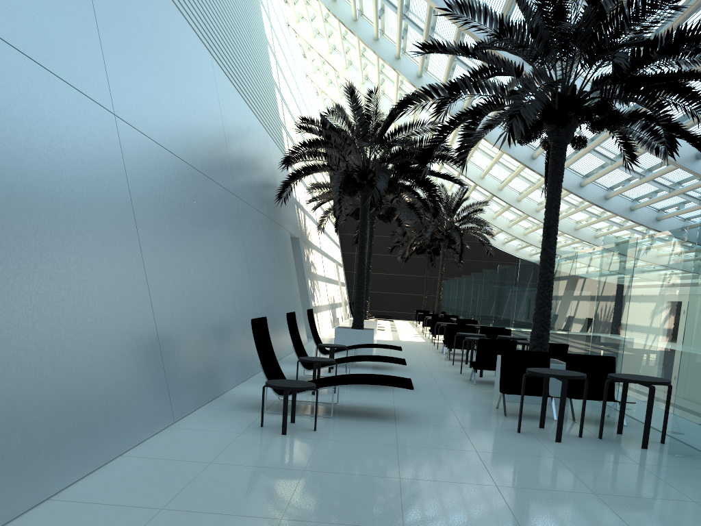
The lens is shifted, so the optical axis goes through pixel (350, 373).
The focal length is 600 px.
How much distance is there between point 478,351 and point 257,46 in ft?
37.3

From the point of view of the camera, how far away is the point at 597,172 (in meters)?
18.9

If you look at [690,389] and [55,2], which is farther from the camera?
[690,389]

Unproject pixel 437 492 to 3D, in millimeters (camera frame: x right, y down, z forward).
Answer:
(694, 951, 4783)

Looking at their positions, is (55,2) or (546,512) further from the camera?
(55,2)

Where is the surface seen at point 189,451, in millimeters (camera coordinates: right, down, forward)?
(-1490, 710, 5516)

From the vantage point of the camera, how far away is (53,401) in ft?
14.2

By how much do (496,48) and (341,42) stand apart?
15598 mm

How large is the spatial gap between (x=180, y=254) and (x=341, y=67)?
2221 centimetres

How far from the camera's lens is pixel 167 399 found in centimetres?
646

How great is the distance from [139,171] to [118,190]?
74 cm

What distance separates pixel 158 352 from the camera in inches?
252

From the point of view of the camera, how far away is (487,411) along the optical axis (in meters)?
8.51

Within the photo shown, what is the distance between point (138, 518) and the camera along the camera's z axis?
12.7ft

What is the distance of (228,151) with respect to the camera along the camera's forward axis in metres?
11.1

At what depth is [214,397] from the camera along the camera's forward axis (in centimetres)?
810

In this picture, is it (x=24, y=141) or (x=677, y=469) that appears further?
(x=677, y=469)

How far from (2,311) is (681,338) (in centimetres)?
734

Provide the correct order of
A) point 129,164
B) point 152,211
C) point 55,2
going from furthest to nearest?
point 152,211 > point 129,164 > point 55,2

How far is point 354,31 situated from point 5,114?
18945 mm

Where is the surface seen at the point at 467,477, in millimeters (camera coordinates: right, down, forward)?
(1025, 909, 5242)

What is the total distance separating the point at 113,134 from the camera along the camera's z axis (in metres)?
6.09

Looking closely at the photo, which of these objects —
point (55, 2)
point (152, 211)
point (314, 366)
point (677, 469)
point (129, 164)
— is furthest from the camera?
point (314, 366)
